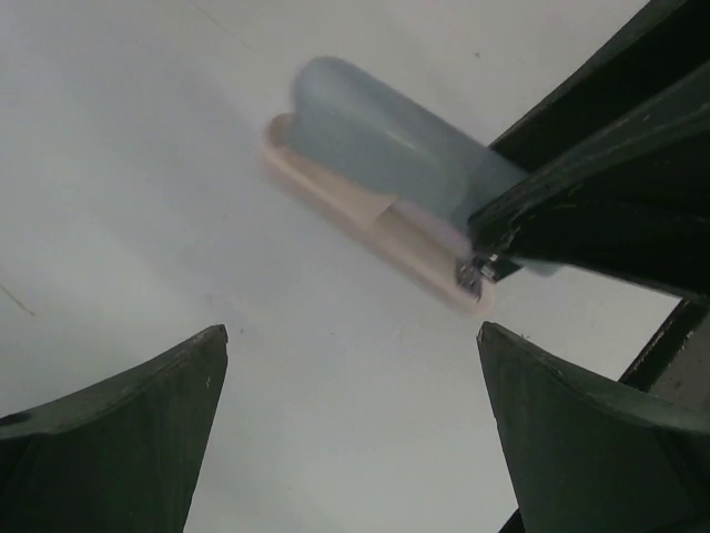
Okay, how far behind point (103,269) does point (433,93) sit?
0.053 metres

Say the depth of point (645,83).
0.123 metres

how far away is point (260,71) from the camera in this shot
0.277 metres

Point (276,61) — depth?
0.280 metres

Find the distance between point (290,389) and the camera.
0.269 metres

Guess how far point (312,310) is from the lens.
0.275 metres

